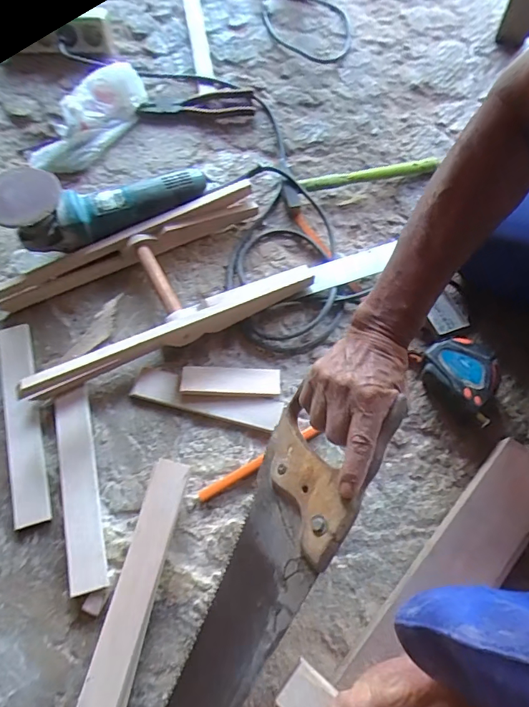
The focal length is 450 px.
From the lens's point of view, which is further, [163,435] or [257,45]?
[257,45]

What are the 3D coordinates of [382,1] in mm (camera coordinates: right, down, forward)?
(228, -682, 885)

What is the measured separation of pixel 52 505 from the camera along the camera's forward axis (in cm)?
47.7

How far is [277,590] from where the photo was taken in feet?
1.280

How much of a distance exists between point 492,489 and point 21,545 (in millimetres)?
494

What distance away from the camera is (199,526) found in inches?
18.60

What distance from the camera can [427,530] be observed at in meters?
0.474

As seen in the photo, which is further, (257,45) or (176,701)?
(257,45)

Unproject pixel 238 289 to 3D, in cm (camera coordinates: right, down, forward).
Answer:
(-3.2, -7.7, 54.2)

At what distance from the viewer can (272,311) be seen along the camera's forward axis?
0.581 m

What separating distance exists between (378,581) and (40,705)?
34.4 centimetres

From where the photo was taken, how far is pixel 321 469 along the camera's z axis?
1.349ft

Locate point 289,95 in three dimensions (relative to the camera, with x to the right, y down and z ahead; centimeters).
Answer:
(4.3, -44.2, 77.4)

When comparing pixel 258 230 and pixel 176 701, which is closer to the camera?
pixel 176 701

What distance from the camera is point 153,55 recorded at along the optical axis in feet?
2.629

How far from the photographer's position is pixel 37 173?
0.535 metres

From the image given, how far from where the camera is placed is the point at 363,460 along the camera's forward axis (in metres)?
0.381

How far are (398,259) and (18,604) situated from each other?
510 mm

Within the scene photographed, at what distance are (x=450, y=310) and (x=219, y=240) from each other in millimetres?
322

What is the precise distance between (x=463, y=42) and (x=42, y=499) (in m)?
0.967

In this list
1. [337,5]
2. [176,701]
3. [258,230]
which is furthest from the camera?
[337,5]

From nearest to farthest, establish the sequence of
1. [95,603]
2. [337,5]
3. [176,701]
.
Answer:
[176,701], [95,603], [337,5]

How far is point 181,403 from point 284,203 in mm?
345
